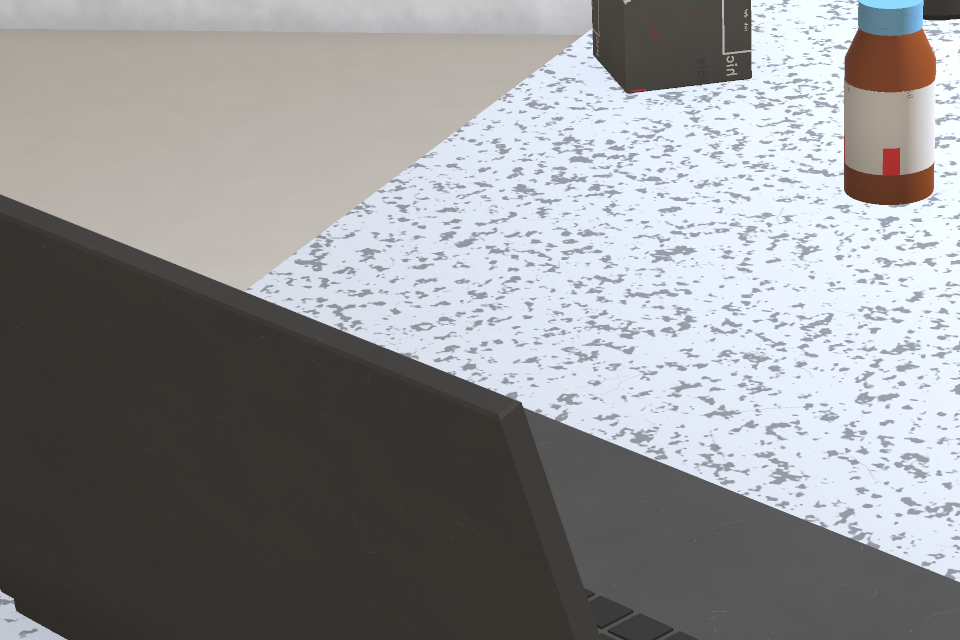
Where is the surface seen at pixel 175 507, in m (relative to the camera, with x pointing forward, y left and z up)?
(0.949, 0.094, -0.058)

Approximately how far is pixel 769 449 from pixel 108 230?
7.476 feet

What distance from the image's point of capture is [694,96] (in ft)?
5.241

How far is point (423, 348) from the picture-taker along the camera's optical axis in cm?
131.6

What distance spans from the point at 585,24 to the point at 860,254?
2613 millimetres

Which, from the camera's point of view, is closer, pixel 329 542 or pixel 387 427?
pixel 387 427

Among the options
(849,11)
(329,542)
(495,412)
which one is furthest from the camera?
(849,11)

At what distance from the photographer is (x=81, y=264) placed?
889 millimetres

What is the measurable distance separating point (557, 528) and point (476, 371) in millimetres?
501

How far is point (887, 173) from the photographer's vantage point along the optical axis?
1439 mm

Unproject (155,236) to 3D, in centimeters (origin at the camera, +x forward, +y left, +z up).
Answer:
(340.0, 36.0, 9.3)

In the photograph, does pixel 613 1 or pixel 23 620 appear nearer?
pixel 23 620

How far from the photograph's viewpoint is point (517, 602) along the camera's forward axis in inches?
32.29

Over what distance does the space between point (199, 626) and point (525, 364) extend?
1.084 ft

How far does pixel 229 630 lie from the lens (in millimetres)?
979

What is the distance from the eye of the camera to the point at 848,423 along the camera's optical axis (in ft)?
4.035

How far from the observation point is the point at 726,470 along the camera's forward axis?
119.6 cm

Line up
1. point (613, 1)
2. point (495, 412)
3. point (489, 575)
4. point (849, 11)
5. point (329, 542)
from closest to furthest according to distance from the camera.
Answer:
1. point (495, 412)
2. point (489, 575)
3. point (329, 542)
4. point (613, 1)
5. point (849, 11)

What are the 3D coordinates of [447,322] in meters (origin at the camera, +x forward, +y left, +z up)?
(1.340, 0.014, -0.001)

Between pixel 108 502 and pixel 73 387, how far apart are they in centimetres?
5.3

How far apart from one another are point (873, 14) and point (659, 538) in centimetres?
38.8

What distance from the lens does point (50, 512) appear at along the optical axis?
102.9 cm
